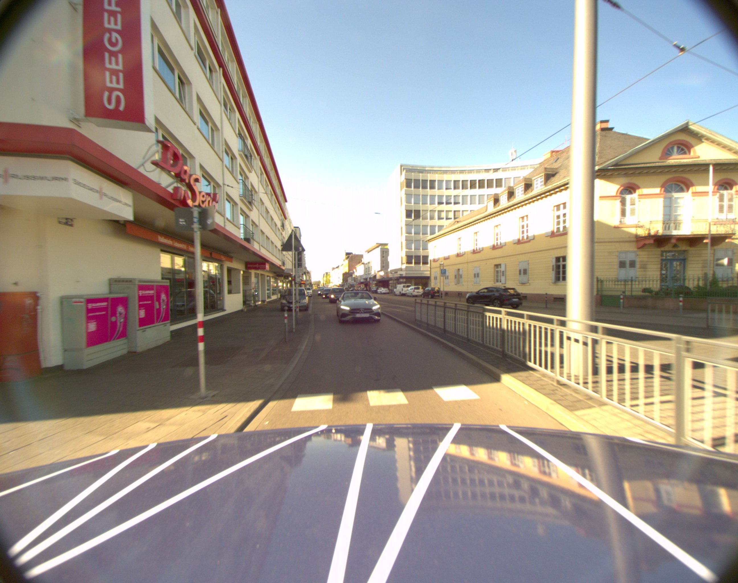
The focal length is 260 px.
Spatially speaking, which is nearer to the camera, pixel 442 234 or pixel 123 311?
pixel 123 311

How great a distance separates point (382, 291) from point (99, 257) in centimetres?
5233

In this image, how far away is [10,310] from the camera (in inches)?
162

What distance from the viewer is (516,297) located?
16.1m

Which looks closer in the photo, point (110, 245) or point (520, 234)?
point (110, 245)

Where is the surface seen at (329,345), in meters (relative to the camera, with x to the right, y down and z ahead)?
(-1.20, 1.53, 7.70)

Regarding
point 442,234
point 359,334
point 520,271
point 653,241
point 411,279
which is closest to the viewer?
point 359,334

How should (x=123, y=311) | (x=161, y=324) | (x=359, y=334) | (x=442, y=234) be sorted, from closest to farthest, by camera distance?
(x=123, y=311)
(x=161, y=324)
(x=359, y=334)
(x=442, y=234)

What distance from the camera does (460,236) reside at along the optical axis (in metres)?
33.6

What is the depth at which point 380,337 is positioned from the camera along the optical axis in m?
8.79

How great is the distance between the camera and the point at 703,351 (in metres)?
6.07

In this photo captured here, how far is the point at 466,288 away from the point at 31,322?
3323 centimetres

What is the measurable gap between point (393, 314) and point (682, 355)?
10682 millimetres

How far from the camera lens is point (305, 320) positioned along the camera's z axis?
1329 cm

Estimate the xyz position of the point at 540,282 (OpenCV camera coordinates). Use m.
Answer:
(14.27, -0.97, 21.76)

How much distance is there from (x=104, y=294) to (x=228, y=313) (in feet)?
27.5

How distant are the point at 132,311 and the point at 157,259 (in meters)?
2.50

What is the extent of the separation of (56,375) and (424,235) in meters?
55.2

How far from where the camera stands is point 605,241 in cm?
1717

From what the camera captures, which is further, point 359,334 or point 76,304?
point 359,334

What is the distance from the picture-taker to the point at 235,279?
16.1m

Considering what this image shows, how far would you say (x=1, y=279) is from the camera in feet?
14.4

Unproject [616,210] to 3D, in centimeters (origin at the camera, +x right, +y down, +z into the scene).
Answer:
(1627, -550, 1711)
